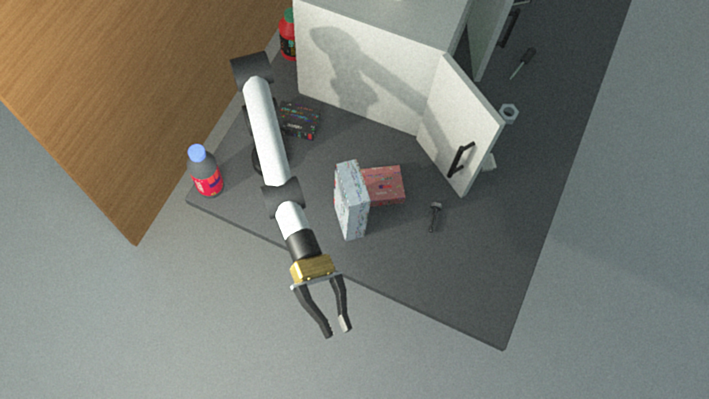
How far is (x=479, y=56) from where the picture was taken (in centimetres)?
132.5

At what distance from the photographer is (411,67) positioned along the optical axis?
111.5 centimetres

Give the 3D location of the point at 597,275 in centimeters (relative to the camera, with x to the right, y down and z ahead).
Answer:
(79.9, 24.9, 201.0)

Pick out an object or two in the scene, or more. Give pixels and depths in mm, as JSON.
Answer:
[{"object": "bottle", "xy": [204, 172], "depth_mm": 1138}, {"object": "screwdriver", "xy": [525, 59], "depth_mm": 1391}, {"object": "box", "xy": [299, 120], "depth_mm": 1289}, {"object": "bolt", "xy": [435, 209], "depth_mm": 1240}]

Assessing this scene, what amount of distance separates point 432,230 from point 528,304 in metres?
0.884

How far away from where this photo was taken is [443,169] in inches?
49.97

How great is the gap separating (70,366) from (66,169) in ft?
2.303

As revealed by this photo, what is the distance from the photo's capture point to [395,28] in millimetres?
1056

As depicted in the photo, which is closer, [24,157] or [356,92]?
[356,92]

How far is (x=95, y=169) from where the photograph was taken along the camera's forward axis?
5.078ft

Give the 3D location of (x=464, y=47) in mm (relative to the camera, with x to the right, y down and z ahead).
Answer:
(255, -354, 1419)

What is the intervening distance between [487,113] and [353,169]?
0.249 m

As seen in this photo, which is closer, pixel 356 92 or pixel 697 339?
pixel 356 92

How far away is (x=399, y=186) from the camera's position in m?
1.242

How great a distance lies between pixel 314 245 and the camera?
950 mm

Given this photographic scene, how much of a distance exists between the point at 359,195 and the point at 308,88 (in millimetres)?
366

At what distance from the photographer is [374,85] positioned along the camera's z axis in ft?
3.971

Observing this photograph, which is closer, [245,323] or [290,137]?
[290,137]
